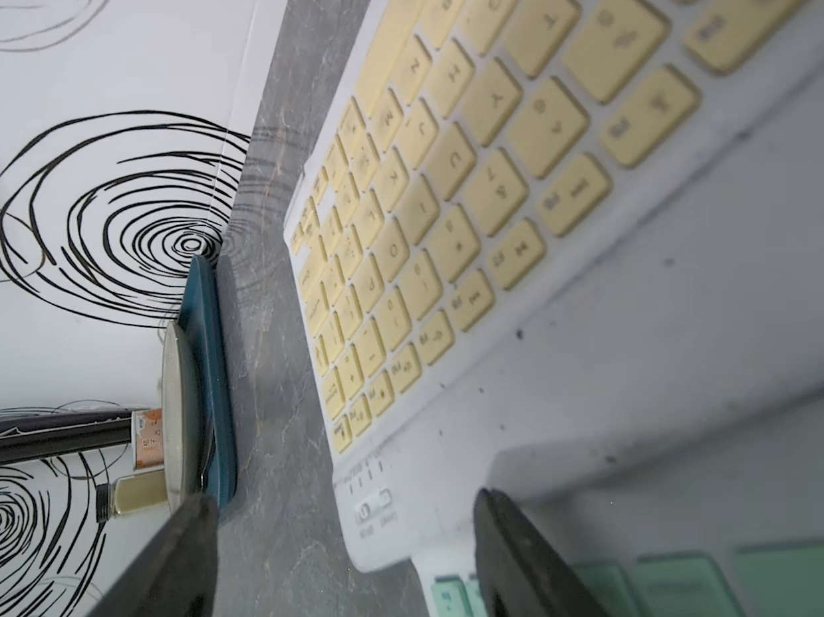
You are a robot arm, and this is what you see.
My fingers vs the green keyboard seen at (x=801, y=596): how far apart, left to right? Measure in inches. Reply in plain English.
Relative to the jaws, the side-to-side position of the green keyboard seen at (x=801, y=596) is 2.3 in to the right.
